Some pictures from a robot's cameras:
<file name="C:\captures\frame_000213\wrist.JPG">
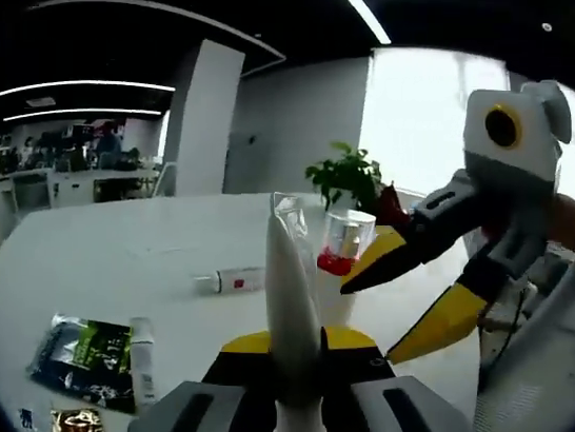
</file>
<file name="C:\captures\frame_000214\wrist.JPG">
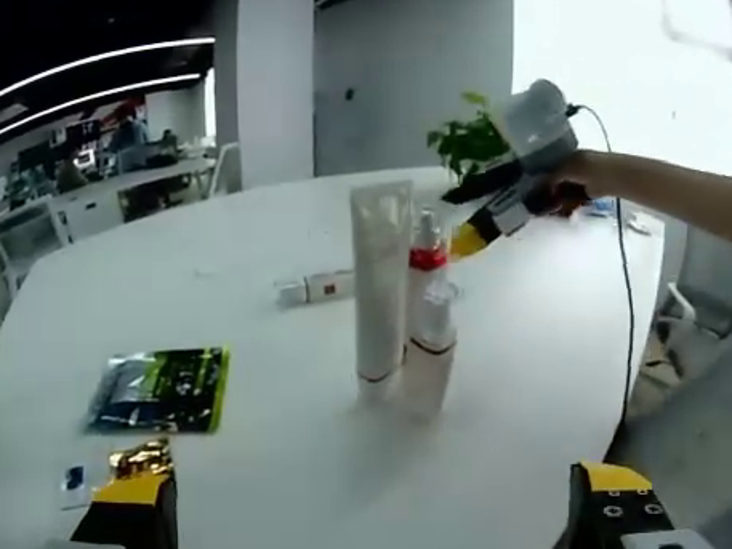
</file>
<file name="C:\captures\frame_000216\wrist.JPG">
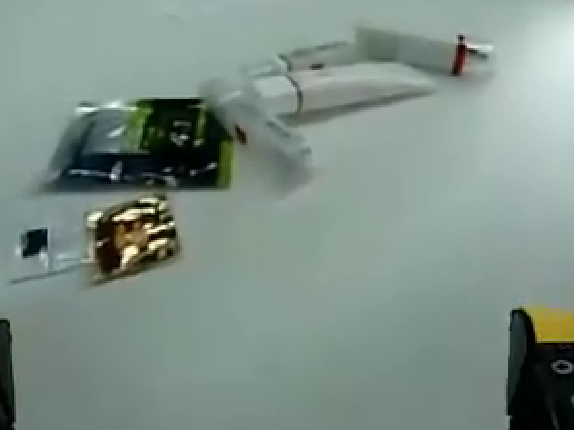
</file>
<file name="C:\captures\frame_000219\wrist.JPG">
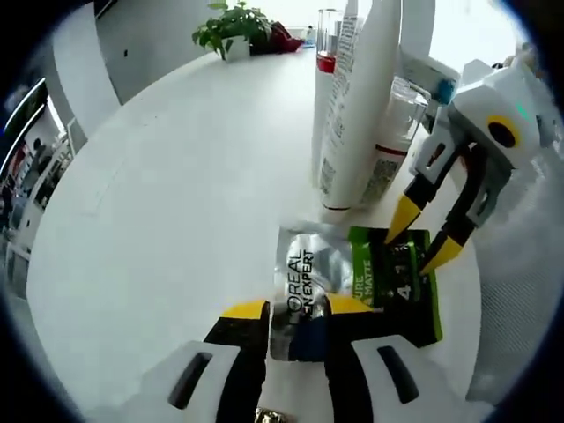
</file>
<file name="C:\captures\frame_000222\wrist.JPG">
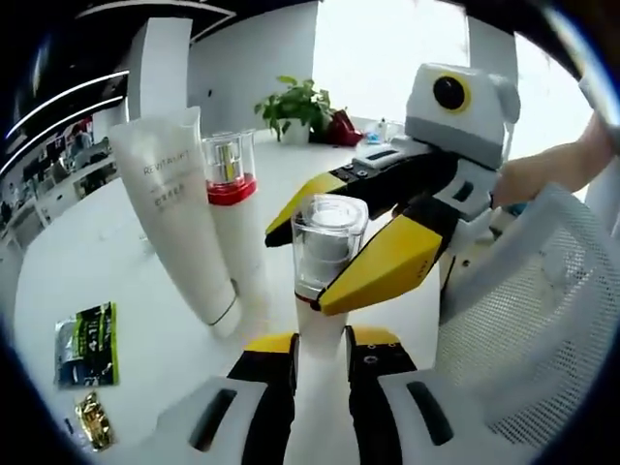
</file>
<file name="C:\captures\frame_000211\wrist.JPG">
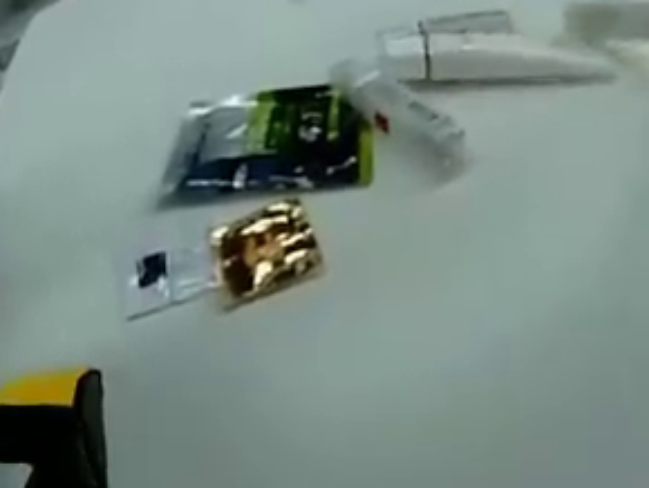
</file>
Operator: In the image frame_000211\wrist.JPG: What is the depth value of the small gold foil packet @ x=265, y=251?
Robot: 282 mm
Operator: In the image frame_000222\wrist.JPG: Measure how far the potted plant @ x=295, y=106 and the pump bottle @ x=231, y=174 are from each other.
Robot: 827 mm
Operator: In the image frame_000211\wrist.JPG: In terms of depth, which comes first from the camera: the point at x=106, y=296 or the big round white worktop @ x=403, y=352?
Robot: The big round white worktop @ x=403, y=352
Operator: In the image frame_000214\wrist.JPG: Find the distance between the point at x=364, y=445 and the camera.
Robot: 244 mm
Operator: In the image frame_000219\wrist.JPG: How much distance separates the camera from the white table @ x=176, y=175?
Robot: 218 mm
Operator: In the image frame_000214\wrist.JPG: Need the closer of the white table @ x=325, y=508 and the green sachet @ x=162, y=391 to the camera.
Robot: The white table
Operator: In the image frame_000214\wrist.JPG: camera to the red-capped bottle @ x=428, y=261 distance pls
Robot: 259 mm
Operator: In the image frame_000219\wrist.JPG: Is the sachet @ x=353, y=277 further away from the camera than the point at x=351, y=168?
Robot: Yes
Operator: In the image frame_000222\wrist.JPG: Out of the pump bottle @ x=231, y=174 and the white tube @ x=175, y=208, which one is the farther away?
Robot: The pump bottle
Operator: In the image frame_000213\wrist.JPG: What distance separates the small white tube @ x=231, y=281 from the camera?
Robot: 319 mm
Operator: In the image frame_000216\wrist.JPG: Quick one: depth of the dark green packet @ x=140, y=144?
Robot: 331 mm
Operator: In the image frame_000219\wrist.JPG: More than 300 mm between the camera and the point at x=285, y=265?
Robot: No
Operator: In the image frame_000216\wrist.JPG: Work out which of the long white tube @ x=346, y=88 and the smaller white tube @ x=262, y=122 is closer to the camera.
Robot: The smaller white tube
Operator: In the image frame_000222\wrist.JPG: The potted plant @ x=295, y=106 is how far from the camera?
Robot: 778 mm
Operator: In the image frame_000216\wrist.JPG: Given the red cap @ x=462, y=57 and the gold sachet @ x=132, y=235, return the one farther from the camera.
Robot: The red cap
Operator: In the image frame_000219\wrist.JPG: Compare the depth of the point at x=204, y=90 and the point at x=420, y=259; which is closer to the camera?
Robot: The point at x=420, y=259
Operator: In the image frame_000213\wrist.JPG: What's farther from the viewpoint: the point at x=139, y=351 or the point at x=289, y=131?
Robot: The point at x=289, y=131
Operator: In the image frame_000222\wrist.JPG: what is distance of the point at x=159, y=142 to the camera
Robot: 75 mm
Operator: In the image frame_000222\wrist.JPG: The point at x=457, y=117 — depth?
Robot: 88 mm
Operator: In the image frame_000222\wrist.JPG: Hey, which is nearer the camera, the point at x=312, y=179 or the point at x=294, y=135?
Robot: The point at x=312, y=179
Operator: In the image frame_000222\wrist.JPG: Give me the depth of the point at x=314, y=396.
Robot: 126 mm
